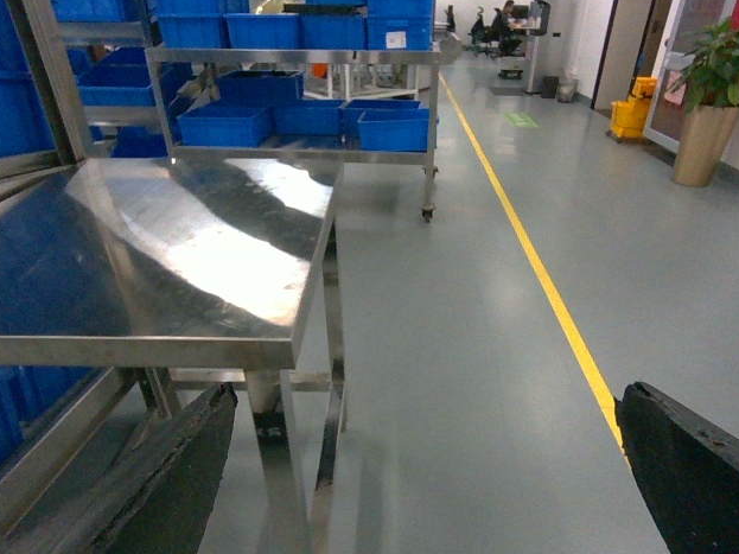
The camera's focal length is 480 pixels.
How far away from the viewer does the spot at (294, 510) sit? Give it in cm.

Roughly 62.5 cm.

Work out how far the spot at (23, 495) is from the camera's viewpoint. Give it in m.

The camera is 0.837 m from the spot at (23, 495).

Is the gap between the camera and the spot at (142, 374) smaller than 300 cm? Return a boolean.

True

